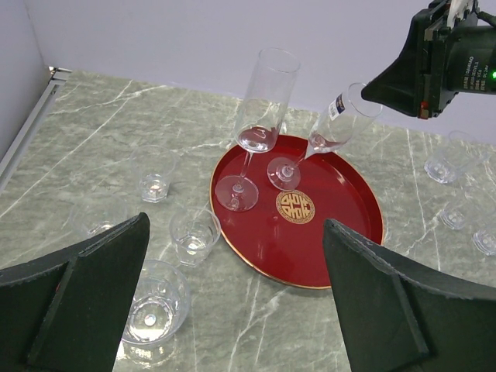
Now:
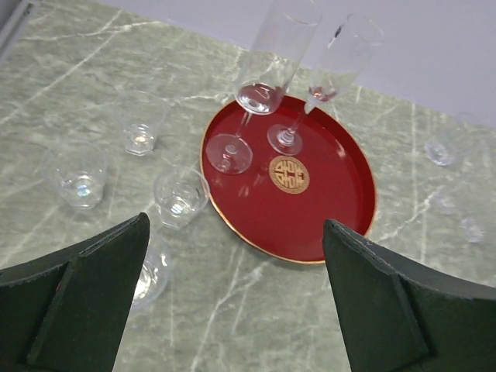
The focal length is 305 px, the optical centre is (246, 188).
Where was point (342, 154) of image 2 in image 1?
[342, 181]
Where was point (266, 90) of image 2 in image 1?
[263, 131]
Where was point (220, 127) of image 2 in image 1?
[226, 170]
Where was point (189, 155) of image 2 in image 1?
[200, 197]
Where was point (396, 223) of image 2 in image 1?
[407, 243]
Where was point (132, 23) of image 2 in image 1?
[141, 89]
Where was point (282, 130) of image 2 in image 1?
[283, 166]
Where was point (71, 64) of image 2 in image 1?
[92, 130]
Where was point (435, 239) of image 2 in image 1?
[450, 255]
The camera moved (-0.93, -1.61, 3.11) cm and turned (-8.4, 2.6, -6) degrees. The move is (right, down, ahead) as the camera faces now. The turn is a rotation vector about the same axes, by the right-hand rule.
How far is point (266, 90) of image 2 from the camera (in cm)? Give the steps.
Match in image 1: (263, 131)
Lens distortion: small
Without the rotation = (263, 131) rotated by (8.4, -2.6, 6) degrees = (258, 85)
Parallax in x = 258 - 266 = -8 px, too small to triangulate
Estimated depth ~ 33.8 cm
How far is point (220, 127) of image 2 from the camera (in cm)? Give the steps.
Match in image 1: (226, 170)
Lens distortion: small
Without the rotation = (226, 170) rotated by (8.4, -2.6, 6) degrees = (216, 122)
Parallax in y = 122 - 127 = -5 px, too small to triangulate
Estimated depth ~ 49.1 cm
